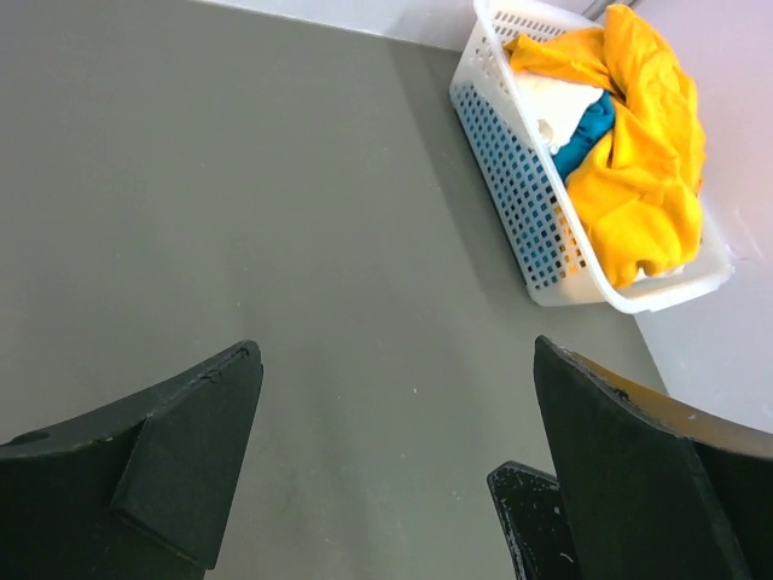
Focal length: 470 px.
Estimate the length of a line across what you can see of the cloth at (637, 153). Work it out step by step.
Real size: about 24.8 cm
Edges: (582, 29), (685, 261)
Size in the image = sqrt((685 - 582)^2 + (261 - 29)^2) = 254 px
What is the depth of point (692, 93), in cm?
41.3
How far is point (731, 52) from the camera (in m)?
0.502
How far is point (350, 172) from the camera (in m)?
0.428
